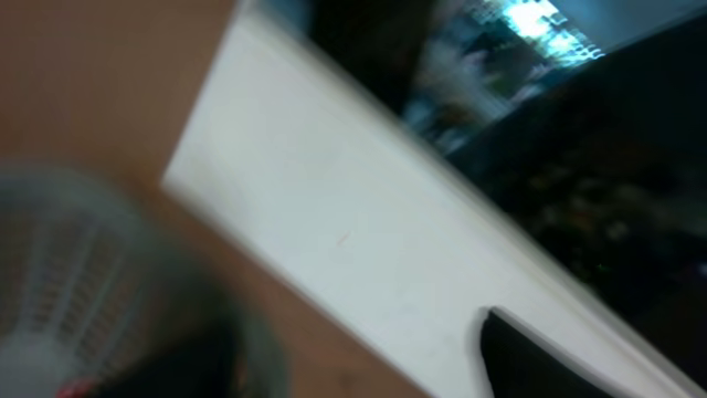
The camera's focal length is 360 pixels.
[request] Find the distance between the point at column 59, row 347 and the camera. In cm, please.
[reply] Approximately 41.2 centimeters.
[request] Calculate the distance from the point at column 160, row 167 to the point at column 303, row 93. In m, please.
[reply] approx 0.332 meters
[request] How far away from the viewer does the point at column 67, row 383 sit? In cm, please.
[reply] Estimated at 40.0 centimeters.
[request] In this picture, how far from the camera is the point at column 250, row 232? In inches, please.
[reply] Roughly 28.5 inches.
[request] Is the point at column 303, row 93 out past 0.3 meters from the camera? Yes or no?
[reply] yes
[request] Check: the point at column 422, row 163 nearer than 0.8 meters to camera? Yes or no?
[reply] yes
